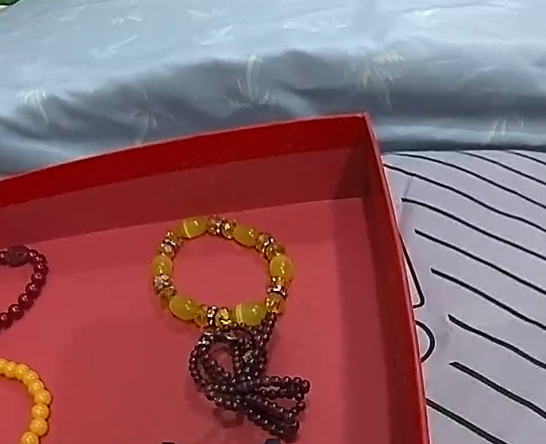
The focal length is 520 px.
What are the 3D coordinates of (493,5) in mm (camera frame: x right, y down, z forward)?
(188, -193, 389)

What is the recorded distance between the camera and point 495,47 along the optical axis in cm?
33.1

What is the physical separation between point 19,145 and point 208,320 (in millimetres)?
285

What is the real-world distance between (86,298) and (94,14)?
0.429 m

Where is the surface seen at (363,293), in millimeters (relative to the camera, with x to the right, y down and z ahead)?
(38, 29, 215)

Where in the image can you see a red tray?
(407, 355)

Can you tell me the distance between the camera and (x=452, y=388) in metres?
0.174

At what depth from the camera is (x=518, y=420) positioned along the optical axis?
0.522 feet

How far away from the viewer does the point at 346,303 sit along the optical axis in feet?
0.698

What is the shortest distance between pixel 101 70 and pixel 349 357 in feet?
1.027

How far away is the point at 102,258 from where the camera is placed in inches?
10.42

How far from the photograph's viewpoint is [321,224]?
0.827 feet

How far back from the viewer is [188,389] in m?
0.194

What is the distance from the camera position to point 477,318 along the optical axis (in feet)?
0.642

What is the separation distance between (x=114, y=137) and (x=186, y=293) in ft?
0.686

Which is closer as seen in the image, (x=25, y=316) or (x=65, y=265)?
(x=25, y=316)

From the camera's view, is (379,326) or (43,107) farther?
(43,107)

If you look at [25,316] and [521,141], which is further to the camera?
[521,141]
